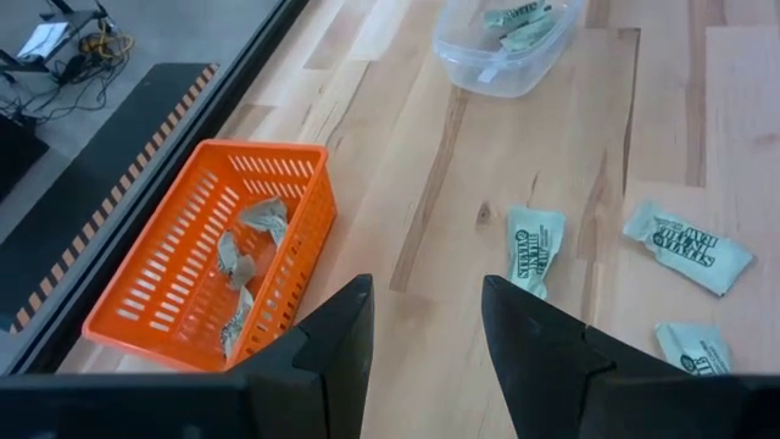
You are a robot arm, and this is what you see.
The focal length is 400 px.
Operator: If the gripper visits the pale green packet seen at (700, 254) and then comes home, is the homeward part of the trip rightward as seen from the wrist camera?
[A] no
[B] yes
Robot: [A]
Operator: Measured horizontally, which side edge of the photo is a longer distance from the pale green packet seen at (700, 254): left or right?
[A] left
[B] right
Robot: [A]
